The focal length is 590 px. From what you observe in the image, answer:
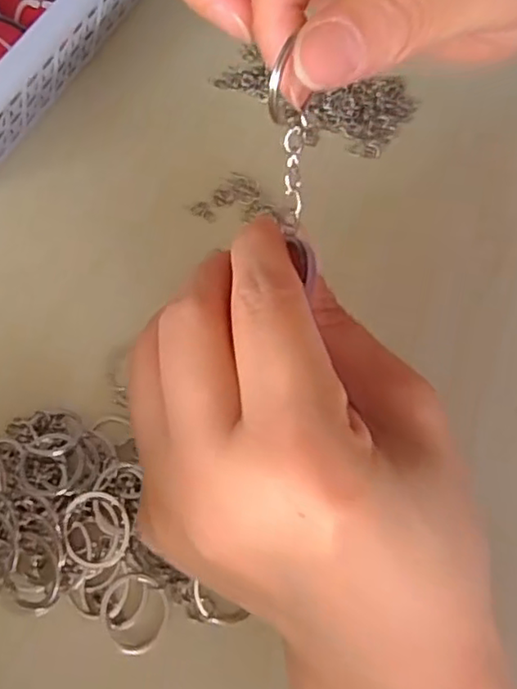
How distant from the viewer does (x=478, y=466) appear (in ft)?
0.864

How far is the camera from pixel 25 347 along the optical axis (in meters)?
0.248

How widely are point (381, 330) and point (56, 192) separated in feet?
0.533

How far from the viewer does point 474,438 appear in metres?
0.268

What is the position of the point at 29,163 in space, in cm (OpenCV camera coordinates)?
(-11.7, -9.3, 27.1)

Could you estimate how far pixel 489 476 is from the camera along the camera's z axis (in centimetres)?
26.2

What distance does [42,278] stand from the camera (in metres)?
0.258

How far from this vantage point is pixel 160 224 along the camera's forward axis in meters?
0.278

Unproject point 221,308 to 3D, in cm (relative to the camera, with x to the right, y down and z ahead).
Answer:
(-1.1, -1.0, 14.3)

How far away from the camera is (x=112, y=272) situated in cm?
26.4

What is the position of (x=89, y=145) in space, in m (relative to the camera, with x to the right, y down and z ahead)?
(-0.087, -0.103, 0.280)

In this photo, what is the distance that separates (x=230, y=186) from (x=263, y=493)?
197 millimetres

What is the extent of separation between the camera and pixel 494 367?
281mm

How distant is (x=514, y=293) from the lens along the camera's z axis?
0.956 ft
